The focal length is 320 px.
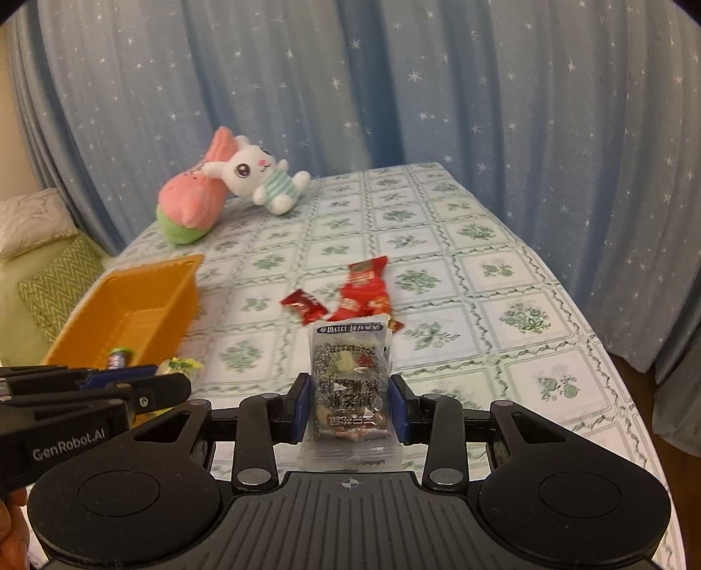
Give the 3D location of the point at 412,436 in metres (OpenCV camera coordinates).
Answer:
(0.019, 0.040, 0.093)

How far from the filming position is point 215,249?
53.8cm

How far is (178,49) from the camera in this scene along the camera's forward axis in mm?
638

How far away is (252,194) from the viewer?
1.841 ft

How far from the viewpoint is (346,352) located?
0.477 ft

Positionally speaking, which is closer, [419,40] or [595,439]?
[595,439]

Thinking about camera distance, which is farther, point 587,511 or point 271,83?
point 271,83

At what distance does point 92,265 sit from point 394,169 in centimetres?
122.6

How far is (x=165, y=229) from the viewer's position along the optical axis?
54.8 centimetres

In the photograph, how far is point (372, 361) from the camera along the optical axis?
0.141m

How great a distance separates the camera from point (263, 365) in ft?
1.035

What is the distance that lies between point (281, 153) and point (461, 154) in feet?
1.549

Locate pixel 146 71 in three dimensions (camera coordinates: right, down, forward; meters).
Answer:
(-0.621, -0.712, 0.667)

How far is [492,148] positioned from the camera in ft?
2.303

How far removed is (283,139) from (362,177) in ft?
0.894

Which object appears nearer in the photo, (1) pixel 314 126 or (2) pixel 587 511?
(2) pixel 587 511

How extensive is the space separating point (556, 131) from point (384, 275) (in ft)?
1.995

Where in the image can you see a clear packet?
(349,386)
